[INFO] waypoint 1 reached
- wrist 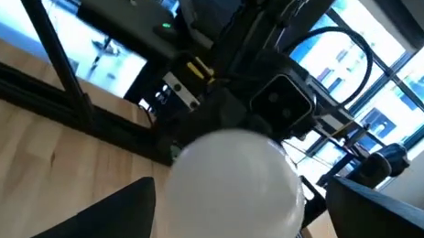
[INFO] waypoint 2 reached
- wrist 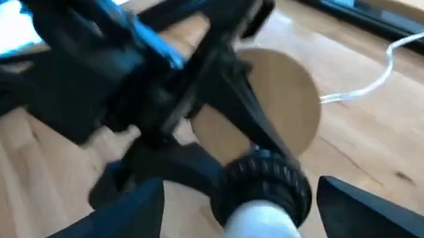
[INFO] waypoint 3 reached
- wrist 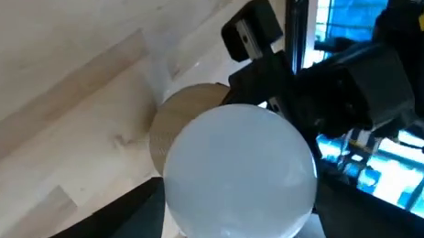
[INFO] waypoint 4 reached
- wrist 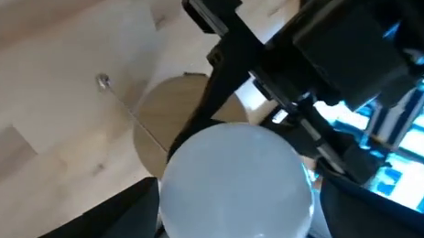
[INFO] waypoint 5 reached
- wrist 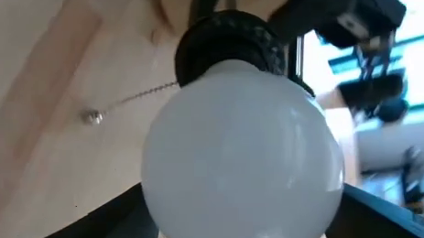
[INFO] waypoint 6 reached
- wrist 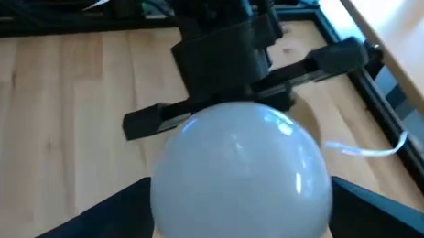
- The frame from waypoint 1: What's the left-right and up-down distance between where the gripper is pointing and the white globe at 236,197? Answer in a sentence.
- Aligning the claw with the white globe at 236,197 in the gripper frame takes 0.3 centimeters to the left and 0.1 centimeters down.
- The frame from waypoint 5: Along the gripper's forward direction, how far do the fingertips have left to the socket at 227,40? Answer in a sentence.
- The socket at 227,40 lies ahead of the gripper tips, along the gripper axis, by 5.9 centimeters.
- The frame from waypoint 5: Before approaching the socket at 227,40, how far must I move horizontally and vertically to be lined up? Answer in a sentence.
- Aiming the tool tip at the socket at 227,40 without moving forward requires 0.4 centimeters to the left and 5.0 centimeters up.
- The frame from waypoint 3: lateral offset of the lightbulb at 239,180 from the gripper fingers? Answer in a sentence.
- Laterally, the lightbulb at 239,180 lies away from the gripper tips by 0.2 centimeters to the left.
